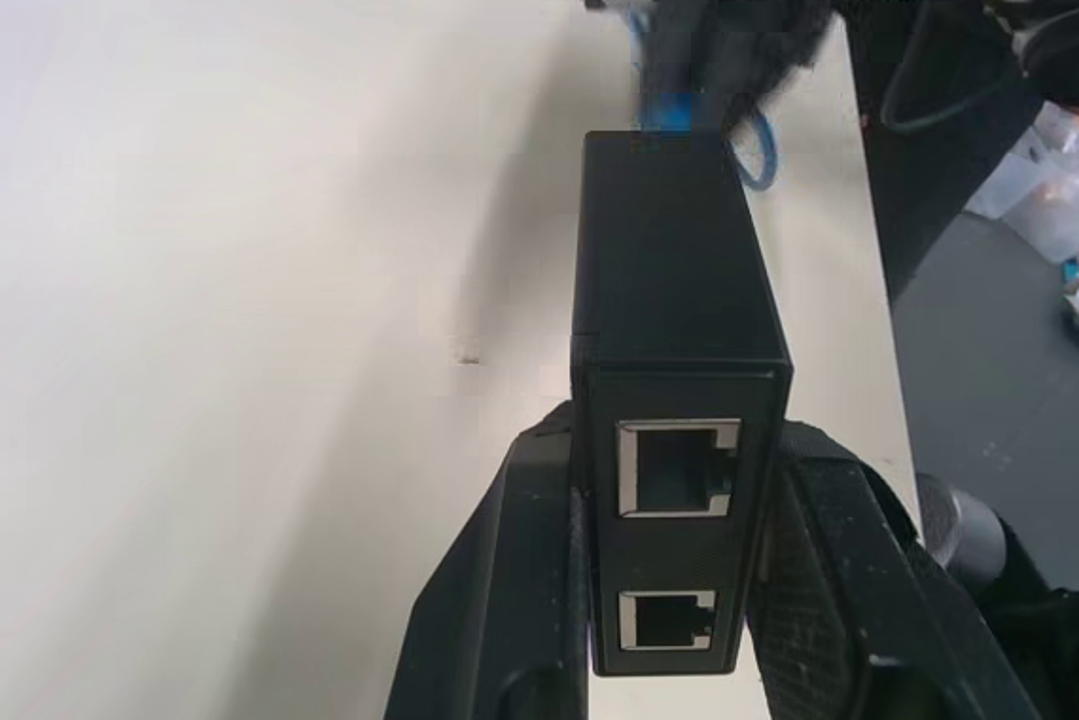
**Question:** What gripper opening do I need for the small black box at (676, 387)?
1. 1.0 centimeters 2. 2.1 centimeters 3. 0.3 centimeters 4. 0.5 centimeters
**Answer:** 2.

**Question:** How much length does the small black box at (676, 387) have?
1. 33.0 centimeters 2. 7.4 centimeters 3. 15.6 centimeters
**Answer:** 2.

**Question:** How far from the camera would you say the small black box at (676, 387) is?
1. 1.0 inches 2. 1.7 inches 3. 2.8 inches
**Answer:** 3.

